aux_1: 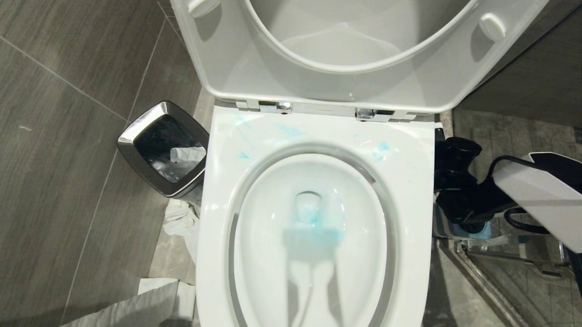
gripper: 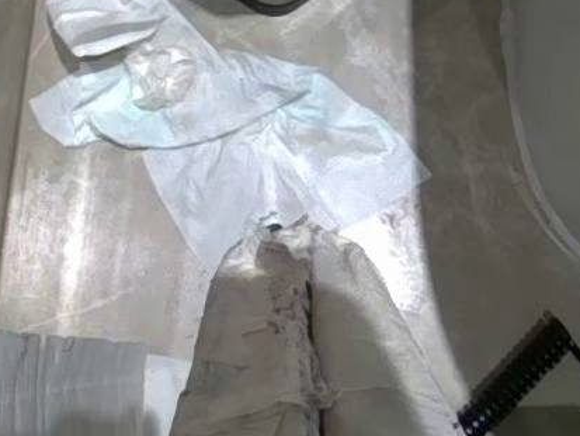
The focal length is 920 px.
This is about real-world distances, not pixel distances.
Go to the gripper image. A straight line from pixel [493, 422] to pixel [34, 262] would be 0.324 meters long.
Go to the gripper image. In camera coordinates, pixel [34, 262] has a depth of 0.616 meters.
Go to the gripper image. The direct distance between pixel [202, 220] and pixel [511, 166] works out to 0.212 meters.
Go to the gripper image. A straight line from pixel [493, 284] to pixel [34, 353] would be 0.374 meters long.
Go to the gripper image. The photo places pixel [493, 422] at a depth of 0.612 meters.
